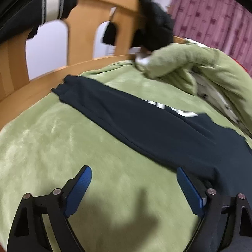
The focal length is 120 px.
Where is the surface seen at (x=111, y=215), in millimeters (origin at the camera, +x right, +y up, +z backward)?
(-23, -127, -134)

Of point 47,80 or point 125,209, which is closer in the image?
point 125,209

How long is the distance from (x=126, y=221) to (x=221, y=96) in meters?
0.57

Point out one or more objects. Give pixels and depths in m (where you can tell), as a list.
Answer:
- green cover [49, 145]: 0.191 m
- wooden bed rail [20, 87]

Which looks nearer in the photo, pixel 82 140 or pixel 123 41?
pixel 82 140

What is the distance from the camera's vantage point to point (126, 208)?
145 mm

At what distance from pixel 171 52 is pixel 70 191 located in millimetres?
514

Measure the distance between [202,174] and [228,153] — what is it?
15.5 cm

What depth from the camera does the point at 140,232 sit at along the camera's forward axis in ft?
0.39

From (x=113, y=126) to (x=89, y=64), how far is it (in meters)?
0.29

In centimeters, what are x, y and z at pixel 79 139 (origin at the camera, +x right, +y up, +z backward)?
(-9.1, -2.5, -21.7)

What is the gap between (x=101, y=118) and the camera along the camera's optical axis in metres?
0.26

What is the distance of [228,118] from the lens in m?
0.42

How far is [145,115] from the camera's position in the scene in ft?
0.93

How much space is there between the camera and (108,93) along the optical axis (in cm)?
32.1

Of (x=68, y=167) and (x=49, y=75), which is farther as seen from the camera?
(x=49, y=75)

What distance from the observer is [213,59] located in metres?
0.36

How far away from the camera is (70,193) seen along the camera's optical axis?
66mm
